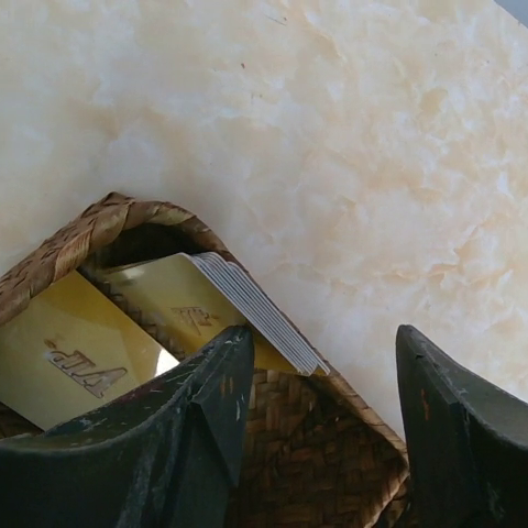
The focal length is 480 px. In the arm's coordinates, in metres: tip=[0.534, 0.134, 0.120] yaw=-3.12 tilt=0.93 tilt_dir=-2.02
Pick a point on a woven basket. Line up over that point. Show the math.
Woven basket: pixel (325, 464)
Where the gripper would land: (220, 297)
Offset right in the picture ≈ 0.039 m
Offset up in the picture ≈ -0.079 m
Picture right, in the arm's axes = (cos(yaw), sin(yaw)) = (cos(-3.12), sin(-3.12)) = (-1.000, -0.022)
Picture up, in the arm's axes = (-sin(yaw), cos(yaw)) = (0.022, -1.000)
Move = offset right × picture right + offset up × picture up = 0.039 × (-1.000, -0.022) + (-0.079) × (0.022, -1.000) = (-0.041, 0.078) m
Goal = tip + move = (0.534, 0.134) + (-0.041, 0.078) = (0.493, 0.212) m
Distance to move = √((-0.041)² + 0.078²) = 0.088 m
Lined up before moving (within 0.02 m)? 0.088 ≥ 0.02, so no
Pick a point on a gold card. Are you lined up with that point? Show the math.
Gold card: pixel (69, 356)
Where the gripper would land: (220, 297)
Offset right in the picture ≈ -0.065 m
Offset up in the picture ≈ -0.019 m
Picture right, in the arm's axes = (cos(yaw), sin(yaw)) = (cos(-3.12), sin(-3.12)) = (-1.000, -0.022)
Picture up, in the arm's axes = (-sin(yaw), cos(yaw)) = (0.022, -1.000)
Move = offset right × picture right + offset up × picture up = -0.065 × (-1.000, -0.022) + (-0.019) × (0.022, -1.000) = (0.065, 0.020) m
Goal = tip + move = (0.534, 0.134) + (0.065, 0.020) = (0.599, 0.154) m
Distance to move = √(0.065² + 0.020²) = 0.068 m
Lined up (within 0.02 m)? 0.068 ≥ 0.02, so no
